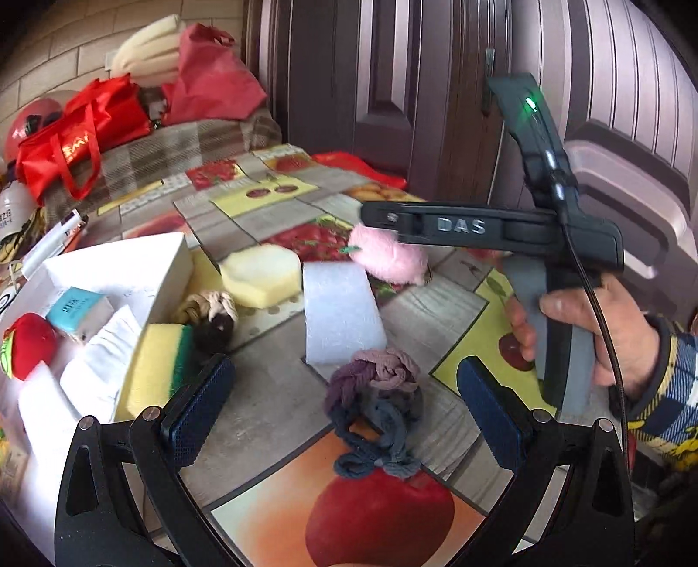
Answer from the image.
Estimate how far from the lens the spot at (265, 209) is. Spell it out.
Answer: Three hundred fifty-three millimetres
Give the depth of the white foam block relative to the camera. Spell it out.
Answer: One hundred eighty-three millimetres
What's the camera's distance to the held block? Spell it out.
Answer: Not found
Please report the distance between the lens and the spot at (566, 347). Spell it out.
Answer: One hundred twenty-one millimetres
